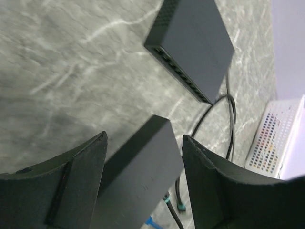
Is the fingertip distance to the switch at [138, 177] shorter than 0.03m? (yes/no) No
